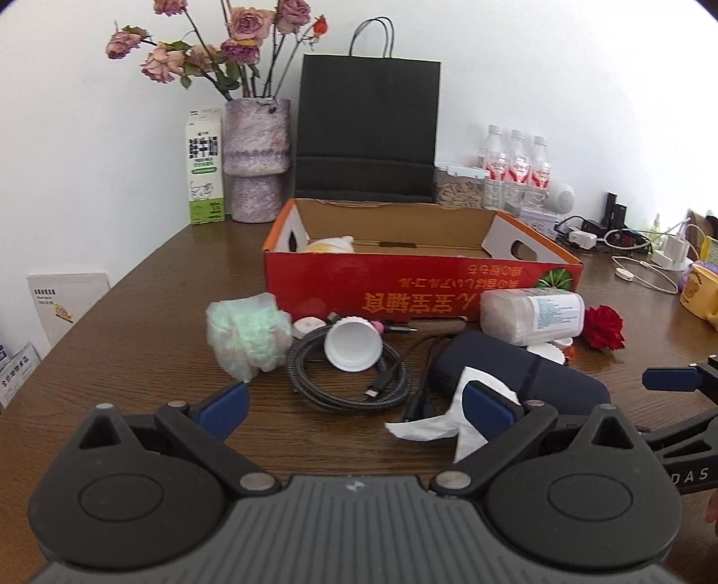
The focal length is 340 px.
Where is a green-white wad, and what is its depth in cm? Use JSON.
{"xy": [247, 334], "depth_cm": 21.2}
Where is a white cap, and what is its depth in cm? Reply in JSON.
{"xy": [352, 348], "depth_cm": 25.0}
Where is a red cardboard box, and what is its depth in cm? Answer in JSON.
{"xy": [422, 287], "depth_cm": 30.2}
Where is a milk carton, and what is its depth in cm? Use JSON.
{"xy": [204, 173], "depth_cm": 57.5}
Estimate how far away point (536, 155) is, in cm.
64.5
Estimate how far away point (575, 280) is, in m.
0.312
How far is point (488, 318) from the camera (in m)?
0.287
